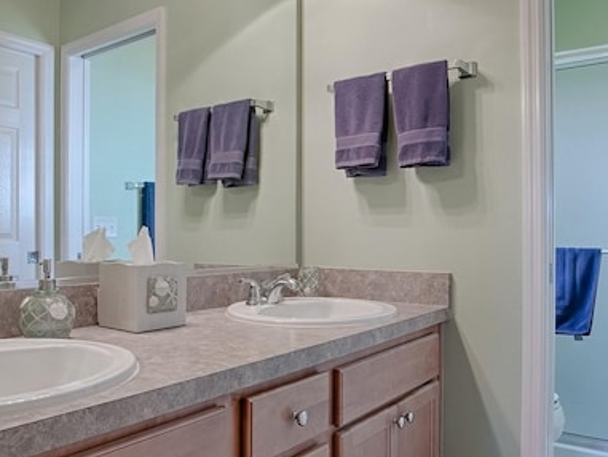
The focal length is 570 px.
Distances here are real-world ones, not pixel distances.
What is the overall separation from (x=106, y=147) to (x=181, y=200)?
0.33 metres

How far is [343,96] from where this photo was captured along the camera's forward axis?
1.98 meters

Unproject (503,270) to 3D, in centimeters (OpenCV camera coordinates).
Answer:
(60, 13, 167)

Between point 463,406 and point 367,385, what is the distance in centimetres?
55

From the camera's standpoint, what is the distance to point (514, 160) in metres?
1.68

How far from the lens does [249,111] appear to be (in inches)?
81.9

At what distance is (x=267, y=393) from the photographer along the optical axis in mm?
1042

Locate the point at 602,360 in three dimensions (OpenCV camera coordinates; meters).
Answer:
(1.50, 0.66, 2.76)

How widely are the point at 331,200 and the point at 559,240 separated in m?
1.48

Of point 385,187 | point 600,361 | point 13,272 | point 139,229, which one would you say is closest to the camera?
point 13,272

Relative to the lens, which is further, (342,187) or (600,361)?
(600,361)

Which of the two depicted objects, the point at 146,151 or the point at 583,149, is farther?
the point at 583,149

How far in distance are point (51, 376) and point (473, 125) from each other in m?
1.35

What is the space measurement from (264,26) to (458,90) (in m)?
0.77

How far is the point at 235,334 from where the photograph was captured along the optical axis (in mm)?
1290

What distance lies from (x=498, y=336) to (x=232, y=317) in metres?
0.80

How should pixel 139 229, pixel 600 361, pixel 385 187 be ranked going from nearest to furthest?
pixel 139 229
pixel 385 187
pixel 600 361

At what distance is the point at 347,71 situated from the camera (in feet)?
6.79

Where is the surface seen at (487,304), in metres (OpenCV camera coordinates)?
(0.56, 0.23, 1.70)

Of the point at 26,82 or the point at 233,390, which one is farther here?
the point at 26,82

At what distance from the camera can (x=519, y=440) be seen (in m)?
1.62

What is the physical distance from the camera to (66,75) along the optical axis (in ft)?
4.67

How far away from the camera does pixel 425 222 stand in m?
1.84
